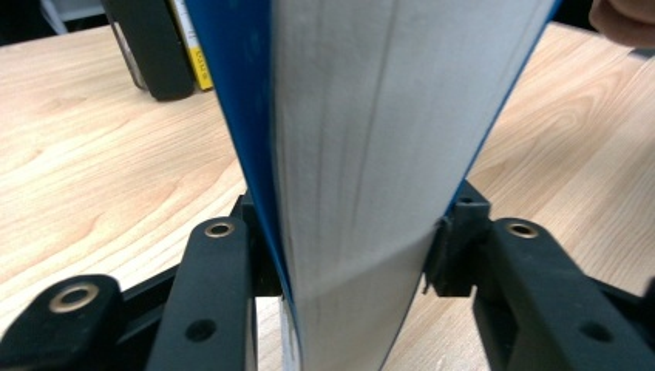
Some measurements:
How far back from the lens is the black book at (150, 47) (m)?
0.27 m
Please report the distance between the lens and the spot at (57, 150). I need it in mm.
249 mm
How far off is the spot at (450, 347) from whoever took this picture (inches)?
6 in
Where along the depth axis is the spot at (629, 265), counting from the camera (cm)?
19 cm
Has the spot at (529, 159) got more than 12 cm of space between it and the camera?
Yes
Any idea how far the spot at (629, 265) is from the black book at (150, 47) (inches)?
14 in
